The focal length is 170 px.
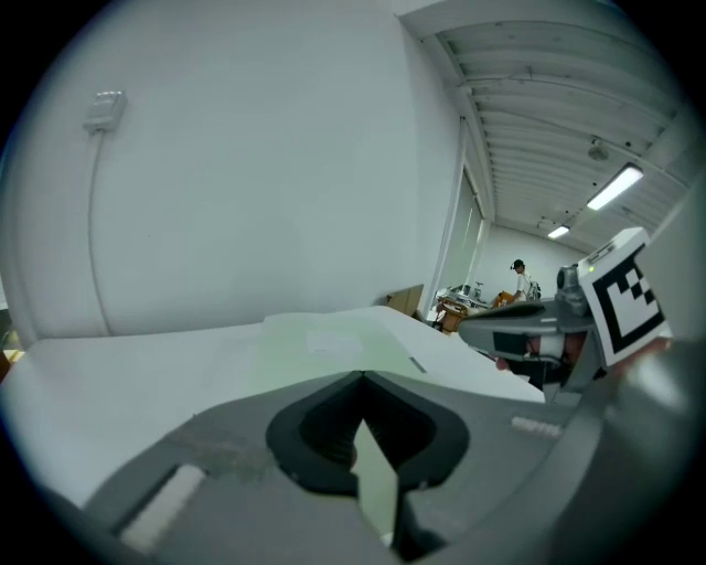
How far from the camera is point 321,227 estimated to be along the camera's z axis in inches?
21.00

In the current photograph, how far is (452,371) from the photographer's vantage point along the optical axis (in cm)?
32.2

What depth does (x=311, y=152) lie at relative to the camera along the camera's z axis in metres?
0.412

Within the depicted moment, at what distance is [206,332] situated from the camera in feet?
0.985

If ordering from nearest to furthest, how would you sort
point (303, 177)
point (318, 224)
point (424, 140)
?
point (303, 177) → point (318, 224) → point (424, 140)

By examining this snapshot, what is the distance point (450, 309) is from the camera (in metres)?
1.899

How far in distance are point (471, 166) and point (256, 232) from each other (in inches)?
104.62

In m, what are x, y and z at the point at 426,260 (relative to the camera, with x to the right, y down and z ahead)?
(0.537, -0.210, 1.227)

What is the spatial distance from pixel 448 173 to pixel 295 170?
4.227 ft

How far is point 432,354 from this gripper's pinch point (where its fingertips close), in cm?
34.7

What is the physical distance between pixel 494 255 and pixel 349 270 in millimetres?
4557

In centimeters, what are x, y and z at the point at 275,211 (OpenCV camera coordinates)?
(-22.9, -21.5, 41.3)

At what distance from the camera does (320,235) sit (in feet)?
1.775

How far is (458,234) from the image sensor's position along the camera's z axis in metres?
2.190

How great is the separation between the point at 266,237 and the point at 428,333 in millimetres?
550

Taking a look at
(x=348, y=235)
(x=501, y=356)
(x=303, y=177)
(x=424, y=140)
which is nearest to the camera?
(x=501, y=356)

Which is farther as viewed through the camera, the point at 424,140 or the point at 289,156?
the point at 424,140

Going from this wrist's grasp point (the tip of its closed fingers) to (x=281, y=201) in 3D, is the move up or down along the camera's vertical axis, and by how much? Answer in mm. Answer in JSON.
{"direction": "up", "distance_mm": 299}

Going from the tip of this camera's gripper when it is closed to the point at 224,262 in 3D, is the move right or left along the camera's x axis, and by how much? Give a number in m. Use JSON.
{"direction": "left", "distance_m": 0.352}

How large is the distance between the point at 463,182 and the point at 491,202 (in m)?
1.450

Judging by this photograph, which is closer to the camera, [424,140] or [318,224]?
[318,224]

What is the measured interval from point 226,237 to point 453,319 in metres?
2.281

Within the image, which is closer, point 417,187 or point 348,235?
point 348,235

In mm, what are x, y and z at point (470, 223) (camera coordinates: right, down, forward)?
(2096, -1198, 2619)

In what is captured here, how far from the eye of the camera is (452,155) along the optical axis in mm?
1071

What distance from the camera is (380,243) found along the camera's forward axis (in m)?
0.769

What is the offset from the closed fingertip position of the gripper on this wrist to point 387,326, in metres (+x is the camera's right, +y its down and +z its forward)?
(0.084, 0.062, 0.379)
